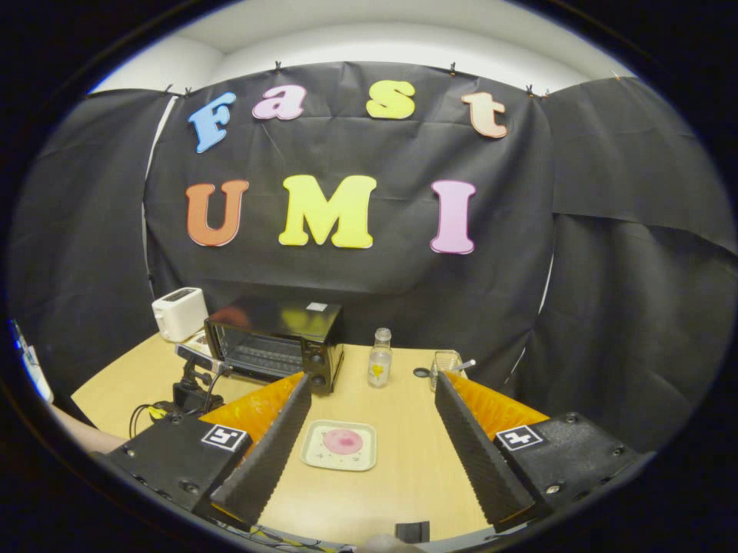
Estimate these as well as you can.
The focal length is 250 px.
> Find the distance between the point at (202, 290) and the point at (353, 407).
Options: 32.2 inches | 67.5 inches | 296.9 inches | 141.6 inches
32.2 inches
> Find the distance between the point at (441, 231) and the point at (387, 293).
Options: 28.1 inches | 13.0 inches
13.0 inches
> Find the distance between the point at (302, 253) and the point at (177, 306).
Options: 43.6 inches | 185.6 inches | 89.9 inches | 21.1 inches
21.1 inches
